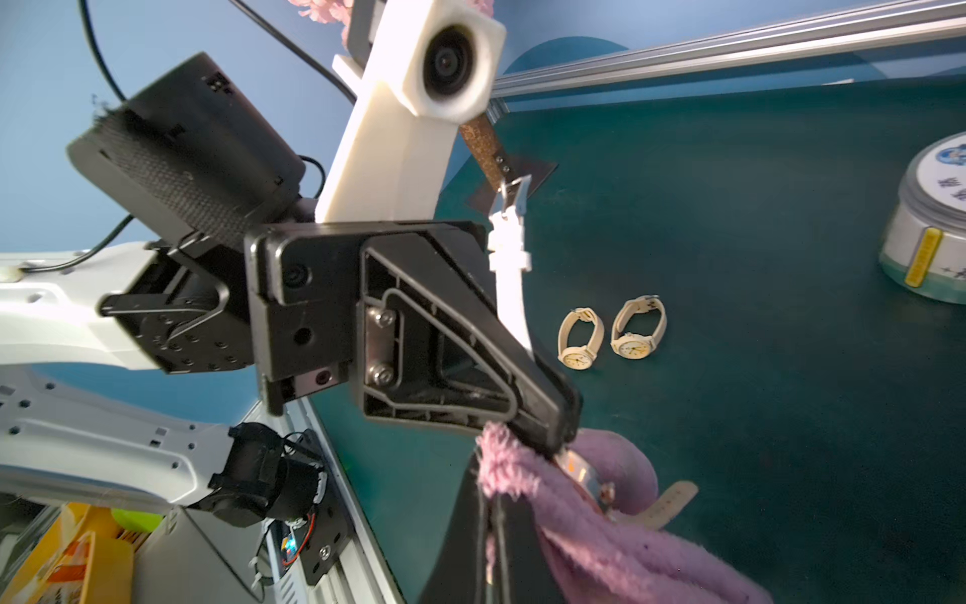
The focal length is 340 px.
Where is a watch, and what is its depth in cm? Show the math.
Pixel: (632, 345)
Edge pixels: (638, 297), (638, 358)
Size in pixels = 358 − 297 = 61 px
Physical size ≈ 6.5 cm
Distance = focal length × physical size / size in pixels = 340 × 6.5 / 61 = 36.2 cm
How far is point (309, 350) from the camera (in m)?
0.121
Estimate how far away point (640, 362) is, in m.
0.356
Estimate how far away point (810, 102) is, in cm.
42.9
